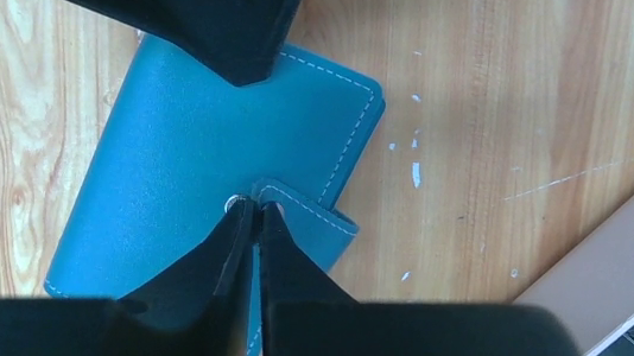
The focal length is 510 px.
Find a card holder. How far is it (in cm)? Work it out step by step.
Location: (208, 141)
Opposite edges: (96, 153), (334, 207)
Apparent span = sqrt((334 - 96)^2 + (207 - 153)^2) = 244 px
Actual span: about 7.4 cm
Distance from the camera = focal length * actual span / apparent span = 510 * 7.4 / 244 = 15.5 cm
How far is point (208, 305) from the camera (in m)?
0.075
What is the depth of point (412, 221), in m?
0.180
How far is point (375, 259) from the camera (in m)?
0.183
